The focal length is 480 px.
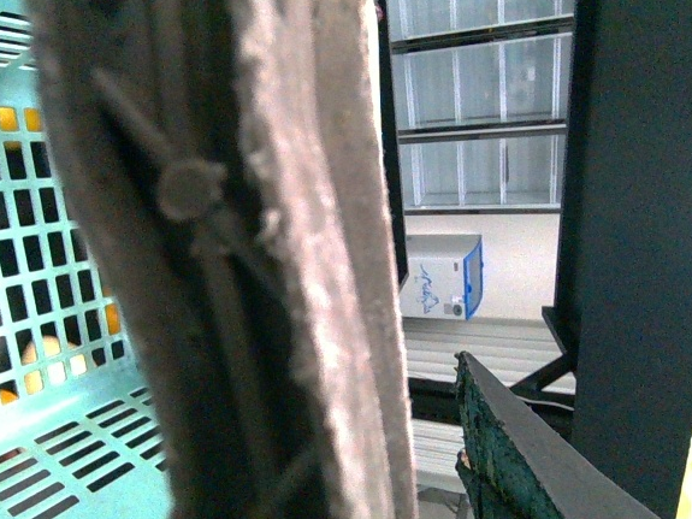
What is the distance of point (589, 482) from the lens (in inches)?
2.56

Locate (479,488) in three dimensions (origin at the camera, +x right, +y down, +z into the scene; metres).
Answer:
(0.024, 0.041, 0.085)

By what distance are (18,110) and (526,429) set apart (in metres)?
0.33

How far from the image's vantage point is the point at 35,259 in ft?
0.99

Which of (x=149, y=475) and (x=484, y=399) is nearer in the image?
(x=484, y=399)

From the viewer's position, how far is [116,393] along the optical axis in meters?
0.35

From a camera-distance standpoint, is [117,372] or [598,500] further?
[117,372]

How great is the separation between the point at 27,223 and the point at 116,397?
13.5cm

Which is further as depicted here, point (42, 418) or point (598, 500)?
point (42, 418)

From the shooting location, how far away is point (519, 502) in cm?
7.2

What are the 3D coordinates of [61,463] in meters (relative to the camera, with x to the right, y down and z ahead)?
(-0.168, 0.120, 0.283)

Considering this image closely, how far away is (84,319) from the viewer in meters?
0.33

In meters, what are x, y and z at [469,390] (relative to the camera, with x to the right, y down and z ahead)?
(0.023, 0.025, 0.089)

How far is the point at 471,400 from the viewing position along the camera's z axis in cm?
8.9

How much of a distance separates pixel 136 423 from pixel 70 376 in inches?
2.23

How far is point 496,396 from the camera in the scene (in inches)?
3.26

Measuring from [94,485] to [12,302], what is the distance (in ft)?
0.40

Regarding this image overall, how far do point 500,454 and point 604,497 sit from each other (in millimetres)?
17

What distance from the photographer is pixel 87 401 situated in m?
0.33

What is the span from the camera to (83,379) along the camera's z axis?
0.33 meters
